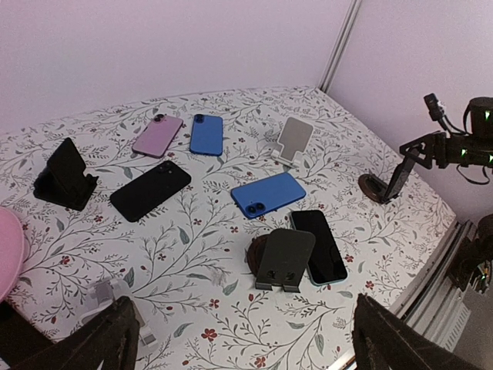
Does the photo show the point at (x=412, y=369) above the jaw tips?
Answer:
No.
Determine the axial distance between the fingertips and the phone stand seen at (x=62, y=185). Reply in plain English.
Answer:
The along-axis distance from the fingertips to the phone stand seen at (x=62, y=185) works out to 9.5 in.
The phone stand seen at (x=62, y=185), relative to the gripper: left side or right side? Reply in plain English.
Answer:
Relative to the end effector, the phone stand seen at (x=62, y=185) falls on the left.
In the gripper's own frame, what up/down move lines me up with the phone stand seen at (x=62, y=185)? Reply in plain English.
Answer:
The gripper's vertical error to the phone stand seen at (x=62, y=185), expressed in its own frame, is 2.6 in down.
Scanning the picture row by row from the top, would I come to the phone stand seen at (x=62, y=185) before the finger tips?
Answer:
Yes.
